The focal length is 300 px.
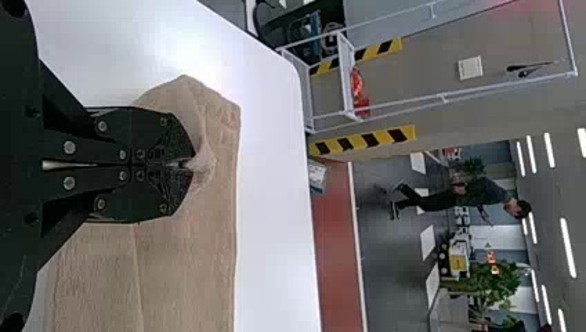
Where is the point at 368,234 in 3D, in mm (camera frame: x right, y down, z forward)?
(848, 786, 3375)

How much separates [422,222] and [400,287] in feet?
8.163

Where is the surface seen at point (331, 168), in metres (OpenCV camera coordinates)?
(0.343, 0.030, 2.717)

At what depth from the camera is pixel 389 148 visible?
89.87 inches

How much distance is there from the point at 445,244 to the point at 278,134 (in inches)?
373.18

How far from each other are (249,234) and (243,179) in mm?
83

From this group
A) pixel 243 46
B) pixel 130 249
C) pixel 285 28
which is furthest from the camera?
pixel 285 28

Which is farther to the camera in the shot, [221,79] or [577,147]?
[577,147]

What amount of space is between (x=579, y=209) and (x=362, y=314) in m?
5.270

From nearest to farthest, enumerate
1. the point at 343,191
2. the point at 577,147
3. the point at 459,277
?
the point at 343,191 → the point at 577,147 → the point at 459,277

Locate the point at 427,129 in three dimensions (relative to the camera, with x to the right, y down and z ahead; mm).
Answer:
(863, -227, 1913)

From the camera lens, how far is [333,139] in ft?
7.333

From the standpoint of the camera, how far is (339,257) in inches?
103.07

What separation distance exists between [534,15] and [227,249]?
84.28 inches

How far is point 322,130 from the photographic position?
2.268 meters

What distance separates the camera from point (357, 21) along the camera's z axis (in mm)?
2173

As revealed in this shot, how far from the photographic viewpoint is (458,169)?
1307.2 cm

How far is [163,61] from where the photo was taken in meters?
0.357

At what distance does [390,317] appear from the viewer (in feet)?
11.972

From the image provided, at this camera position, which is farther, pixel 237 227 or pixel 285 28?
pixel 285 28

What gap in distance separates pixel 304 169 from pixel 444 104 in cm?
159.5

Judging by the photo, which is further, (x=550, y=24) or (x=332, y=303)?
(x=332, y=303)

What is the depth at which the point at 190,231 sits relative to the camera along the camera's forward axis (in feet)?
1.126
